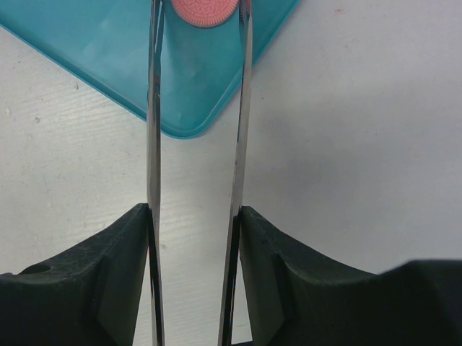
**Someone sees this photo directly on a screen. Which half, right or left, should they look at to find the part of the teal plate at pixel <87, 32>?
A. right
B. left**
B. left

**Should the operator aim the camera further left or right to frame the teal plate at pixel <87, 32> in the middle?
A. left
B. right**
A. left

